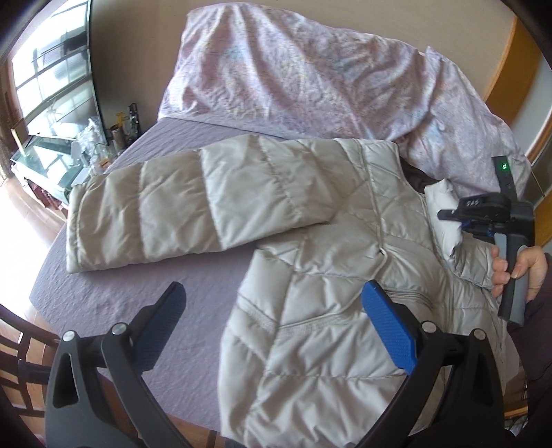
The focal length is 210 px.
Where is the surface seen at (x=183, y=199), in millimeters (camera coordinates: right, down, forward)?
(-116, -33, 251)

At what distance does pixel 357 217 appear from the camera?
0.944 feet

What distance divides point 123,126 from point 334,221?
34.39 inches

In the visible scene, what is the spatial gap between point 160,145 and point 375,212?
403 mm

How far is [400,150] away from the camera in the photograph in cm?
40.1

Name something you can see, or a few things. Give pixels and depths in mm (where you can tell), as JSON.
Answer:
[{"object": "window", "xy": [44, 79]}, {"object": "lilac bed sheet", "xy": [113, 293], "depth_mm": 188}, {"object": "crumpled pink floral duvet", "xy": [311, 79], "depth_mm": 334}]

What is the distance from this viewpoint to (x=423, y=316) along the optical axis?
0.188 meters

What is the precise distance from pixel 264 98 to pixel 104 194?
341mm

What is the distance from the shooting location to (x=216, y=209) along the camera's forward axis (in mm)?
252

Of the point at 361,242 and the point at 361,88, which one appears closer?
the point at 361,242

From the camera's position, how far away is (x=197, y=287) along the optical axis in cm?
22.0

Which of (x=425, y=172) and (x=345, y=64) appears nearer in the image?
(x=345, y=64)

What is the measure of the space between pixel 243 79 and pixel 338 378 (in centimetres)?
50.5

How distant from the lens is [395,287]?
0.209m

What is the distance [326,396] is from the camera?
0.443 feet

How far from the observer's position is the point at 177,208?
9.54 inches

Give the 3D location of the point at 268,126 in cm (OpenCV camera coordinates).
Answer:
(-1.1, -21.0, 41.2)

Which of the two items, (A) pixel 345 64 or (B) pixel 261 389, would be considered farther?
(A) pixel 345 64
